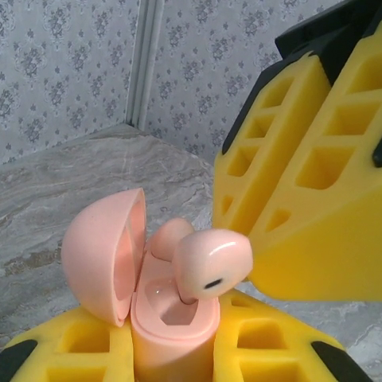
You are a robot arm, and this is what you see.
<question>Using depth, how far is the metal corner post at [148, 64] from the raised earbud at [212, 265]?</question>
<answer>80.7 cm</answer>
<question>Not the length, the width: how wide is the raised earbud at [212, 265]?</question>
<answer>1.6 cm</answer>
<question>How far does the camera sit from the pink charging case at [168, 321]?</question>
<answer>6.9 cm</answer>
